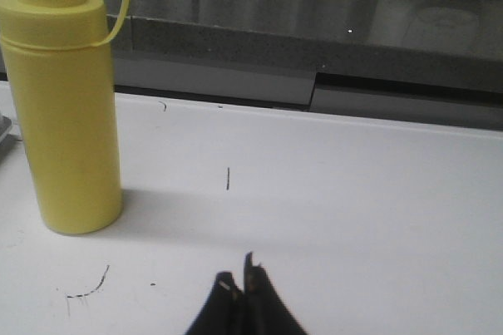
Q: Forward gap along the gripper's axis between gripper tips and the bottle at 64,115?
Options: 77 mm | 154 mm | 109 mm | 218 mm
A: 154 mm
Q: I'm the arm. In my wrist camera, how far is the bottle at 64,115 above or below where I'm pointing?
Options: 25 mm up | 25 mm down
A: 25 mm up
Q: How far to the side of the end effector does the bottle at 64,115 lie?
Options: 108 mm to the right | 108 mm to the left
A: 108 mm to the left
